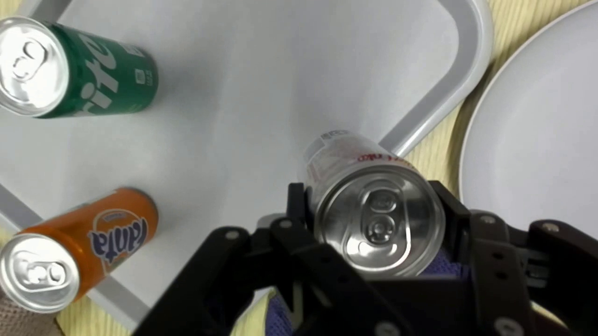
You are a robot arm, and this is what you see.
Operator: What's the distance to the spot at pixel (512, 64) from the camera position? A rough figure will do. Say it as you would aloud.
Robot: twenty-six centimetres
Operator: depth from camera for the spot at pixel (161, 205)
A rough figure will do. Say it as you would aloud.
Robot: thirty-one centimetres
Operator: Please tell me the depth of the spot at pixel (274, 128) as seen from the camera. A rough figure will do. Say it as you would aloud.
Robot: twenty-nine centimetres
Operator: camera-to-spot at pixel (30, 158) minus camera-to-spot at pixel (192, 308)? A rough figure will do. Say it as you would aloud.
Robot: twenty-three centimetres
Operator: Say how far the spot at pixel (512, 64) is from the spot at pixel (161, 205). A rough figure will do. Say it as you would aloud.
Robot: thirty-one centimetres
